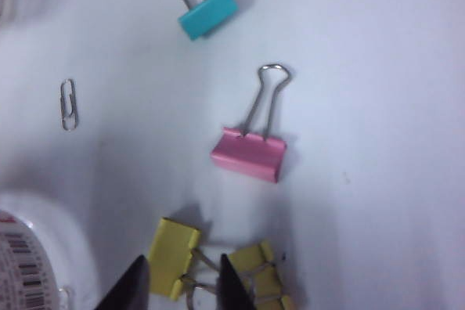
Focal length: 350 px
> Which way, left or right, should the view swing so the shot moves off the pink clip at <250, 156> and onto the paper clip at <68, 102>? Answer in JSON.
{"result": "left"}
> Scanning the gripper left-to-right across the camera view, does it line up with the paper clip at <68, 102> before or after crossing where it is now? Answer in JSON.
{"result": "before"}
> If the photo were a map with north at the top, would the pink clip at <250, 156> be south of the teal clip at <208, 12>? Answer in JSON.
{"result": "yes"}
